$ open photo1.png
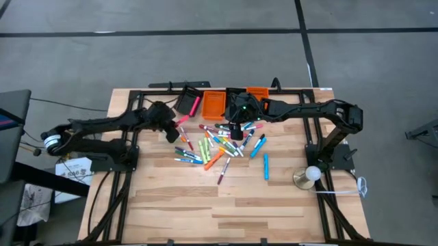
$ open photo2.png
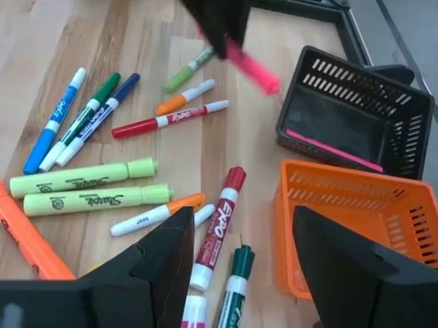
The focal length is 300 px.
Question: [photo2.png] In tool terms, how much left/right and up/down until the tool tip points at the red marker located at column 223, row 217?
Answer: left 0.4cm, down 8.0cm

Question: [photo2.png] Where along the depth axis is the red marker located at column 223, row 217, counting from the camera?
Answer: 26.3cm

